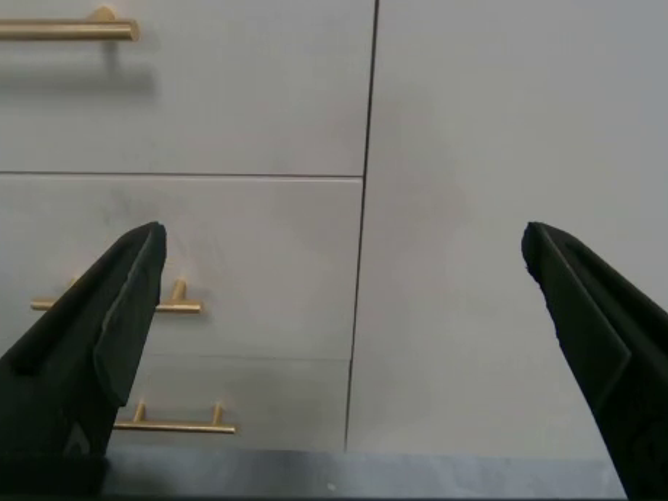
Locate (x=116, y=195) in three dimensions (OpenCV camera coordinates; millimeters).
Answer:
(-164, -42, 350)

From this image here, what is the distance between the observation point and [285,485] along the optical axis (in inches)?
28.32

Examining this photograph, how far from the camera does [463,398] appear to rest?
0.597 m

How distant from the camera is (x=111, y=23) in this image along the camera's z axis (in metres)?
0.237

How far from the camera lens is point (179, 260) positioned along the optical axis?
40.3cm

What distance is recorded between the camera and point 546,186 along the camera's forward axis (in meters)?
0.355

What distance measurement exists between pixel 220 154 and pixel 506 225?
227 millimetres

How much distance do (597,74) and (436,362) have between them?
33.6cm

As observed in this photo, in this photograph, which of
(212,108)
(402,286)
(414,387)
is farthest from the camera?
(414,387)

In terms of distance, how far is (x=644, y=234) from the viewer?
0.390m

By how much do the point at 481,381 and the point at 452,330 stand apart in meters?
0.119

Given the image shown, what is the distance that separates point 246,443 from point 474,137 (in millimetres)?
558

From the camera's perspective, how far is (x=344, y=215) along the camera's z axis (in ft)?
1.217

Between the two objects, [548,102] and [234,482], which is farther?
[234,482]

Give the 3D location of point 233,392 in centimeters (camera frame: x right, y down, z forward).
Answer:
(-12.3, 17.3, 57.3)

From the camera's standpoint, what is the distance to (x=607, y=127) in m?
0.318

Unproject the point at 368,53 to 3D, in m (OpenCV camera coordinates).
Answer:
(0.020, -0.117, 0.280)

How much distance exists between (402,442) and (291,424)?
176mm

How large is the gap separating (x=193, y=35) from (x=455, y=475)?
0.700 m

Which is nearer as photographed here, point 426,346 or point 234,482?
point 426,346

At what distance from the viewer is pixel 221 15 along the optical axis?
0.262 meters

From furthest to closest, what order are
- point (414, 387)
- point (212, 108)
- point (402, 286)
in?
point (414, 387), point (402, 286), point (212, 108)

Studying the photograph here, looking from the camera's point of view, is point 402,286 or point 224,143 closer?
point 224,143
